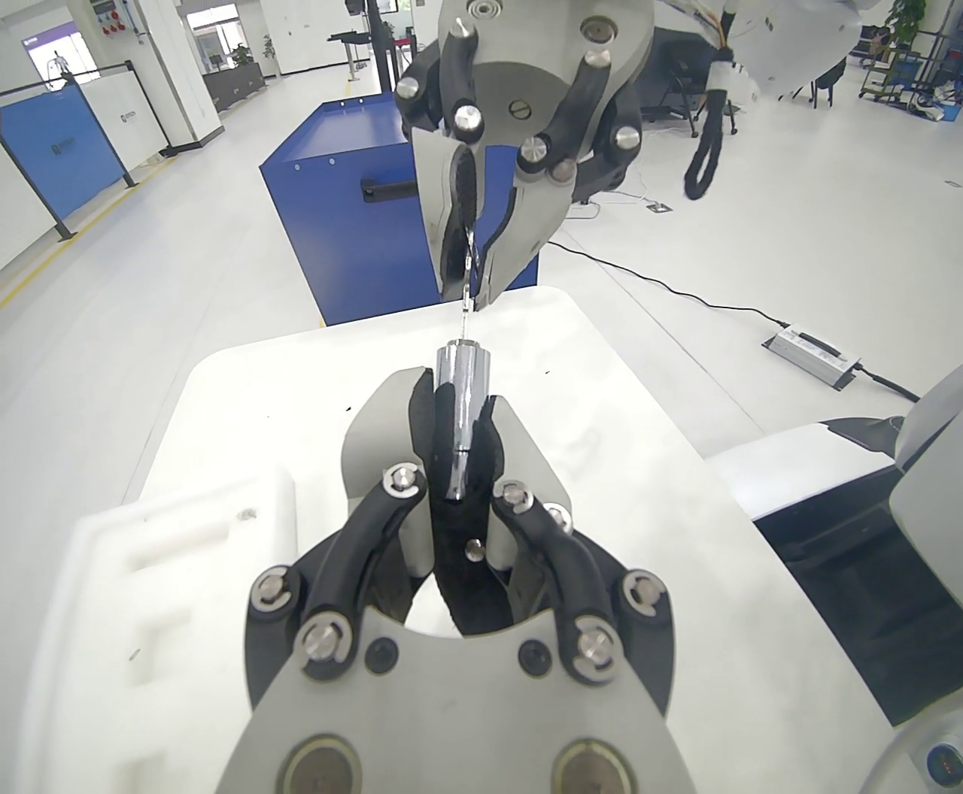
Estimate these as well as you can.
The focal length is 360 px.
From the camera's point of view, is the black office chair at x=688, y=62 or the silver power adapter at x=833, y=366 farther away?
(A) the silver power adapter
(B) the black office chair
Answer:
B
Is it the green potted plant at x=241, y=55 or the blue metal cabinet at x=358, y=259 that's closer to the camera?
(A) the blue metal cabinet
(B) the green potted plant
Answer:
A
